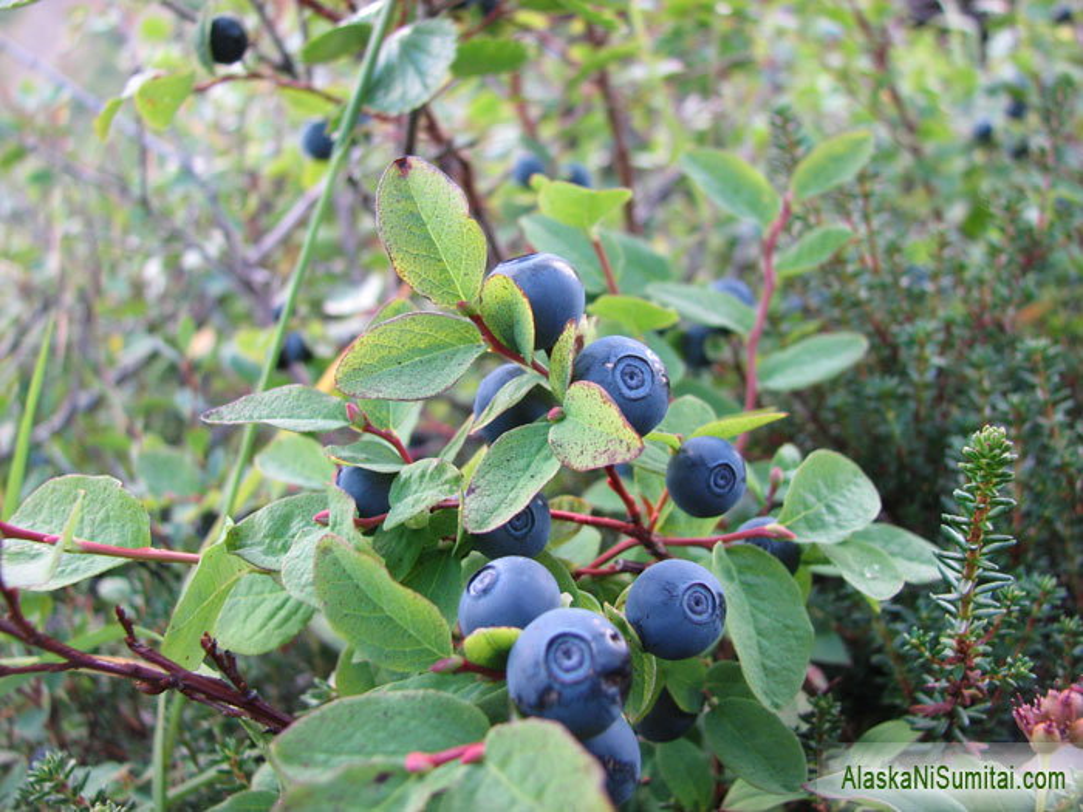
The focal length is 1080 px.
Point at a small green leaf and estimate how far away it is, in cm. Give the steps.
Position in the image: (375, 730)
Endpoints: (271, 750), (480, 712)
Apparent size = sqrt((480 - 271)^2 + (750 - 712)^2) = 212 px
Physical size ≈ 1.5 cm
Depth = focal length * physical size / apparent size = 1080 * 1.5 / 212 = 7.6 cm
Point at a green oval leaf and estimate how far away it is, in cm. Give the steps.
Position in the image: (765, 622)
Endpoints: (741, 545), (788, 702)
Apparent size = sqrt((788 - 741)^2 + (702 - 545)^2) = 164 px
Physical size ≈ 1.5 cm
Depth = focal length * physical size / apparent size = 1080 * 1.5 / 164 = 9.9 cm
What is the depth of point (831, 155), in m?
0.14
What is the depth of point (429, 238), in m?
0.09
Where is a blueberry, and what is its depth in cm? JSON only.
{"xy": [571, 670], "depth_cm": 7.4}
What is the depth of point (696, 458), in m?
0.10
